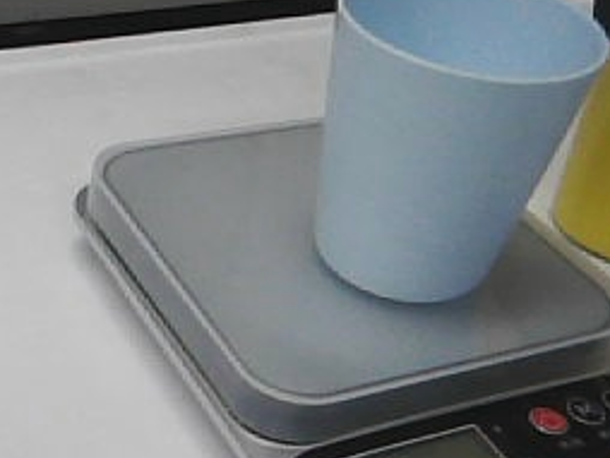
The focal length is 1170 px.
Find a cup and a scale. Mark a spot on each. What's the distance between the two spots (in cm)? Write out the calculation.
Cup: pixel (445, 171), depth ~ 32.9 cm
Scale: pixel (428, 447), depth ~ 34.6 cm
Gap across the image ~ 7.8 cm
Depth gap = 34.6 - 32.9 = 1.7 cm
Straight-line distance = sqrt(gap across the image**2 + depth gap**2) = sqrt(7.8**2 + 1.7**2) = 8.0 cm
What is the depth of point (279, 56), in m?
0.59
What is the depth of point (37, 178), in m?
0.48
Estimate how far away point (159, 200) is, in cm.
40.3
